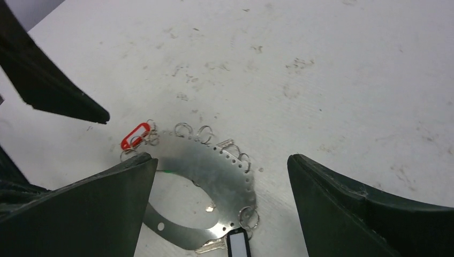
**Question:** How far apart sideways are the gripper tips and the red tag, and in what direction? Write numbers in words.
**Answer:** eleven centimetres left

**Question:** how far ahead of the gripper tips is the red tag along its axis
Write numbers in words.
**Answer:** thirteen centimetres

